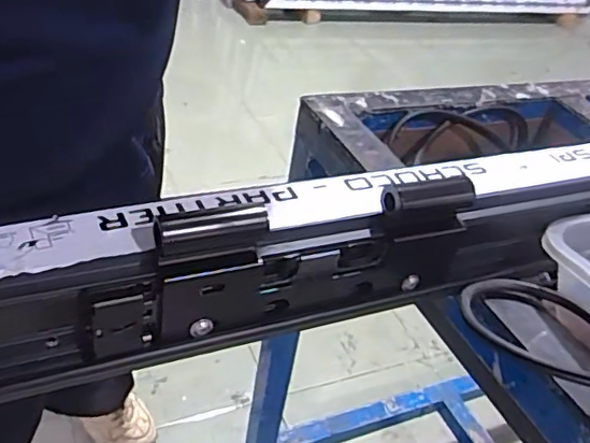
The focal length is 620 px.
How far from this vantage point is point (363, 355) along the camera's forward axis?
143.9 cm

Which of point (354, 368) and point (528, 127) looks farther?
point (354, 368)

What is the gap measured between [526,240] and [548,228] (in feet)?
0.058

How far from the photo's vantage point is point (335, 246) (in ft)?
1.219

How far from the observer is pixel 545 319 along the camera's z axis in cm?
43.2

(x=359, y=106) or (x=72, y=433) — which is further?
(x=72, y=433)

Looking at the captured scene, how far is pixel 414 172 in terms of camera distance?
1.412ft

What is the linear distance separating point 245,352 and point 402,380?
365 mm

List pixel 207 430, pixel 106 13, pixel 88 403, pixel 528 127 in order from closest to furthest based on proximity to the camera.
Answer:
pixel 106 13
pixel 528 127
pixel 88 403
pixel 207 430

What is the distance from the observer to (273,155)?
2.283 meters

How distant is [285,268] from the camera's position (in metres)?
0.360

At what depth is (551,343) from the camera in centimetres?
41.4

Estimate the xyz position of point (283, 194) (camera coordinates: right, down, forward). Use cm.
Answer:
(-0.7, -1.7, 38.8)

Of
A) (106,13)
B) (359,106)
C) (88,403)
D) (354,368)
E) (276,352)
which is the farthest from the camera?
(354,368)

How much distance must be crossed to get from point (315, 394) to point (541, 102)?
0.876 meters

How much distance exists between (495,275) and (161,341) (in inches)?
9.33

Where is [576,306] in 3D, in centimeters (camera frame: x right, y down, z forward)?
(19.5, 5.9, 42.6)

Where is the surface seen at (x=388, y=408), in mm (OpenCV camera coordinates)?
(170, 338, 1118)

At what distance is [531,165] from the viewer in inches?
18.59

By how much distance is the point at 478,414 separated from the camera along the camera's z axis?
1.154 meters

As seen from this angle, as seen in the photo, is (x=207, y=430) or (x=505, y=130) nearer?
(x=505, y=130)

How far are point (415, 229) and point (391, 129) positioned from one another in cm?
29.8

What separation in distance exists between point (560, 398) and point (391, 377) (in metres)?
1.054
